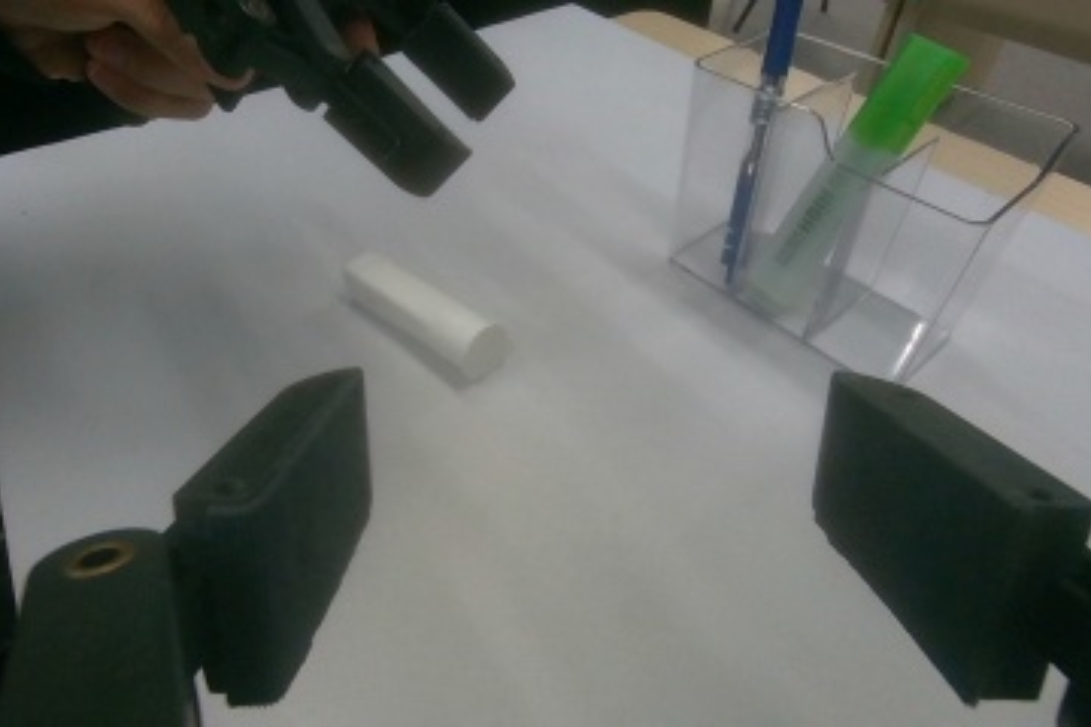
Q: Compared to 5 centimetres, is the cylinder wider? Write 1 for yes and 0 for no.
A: 0
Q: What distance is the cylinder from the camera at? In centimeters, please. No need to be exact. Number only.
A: 29
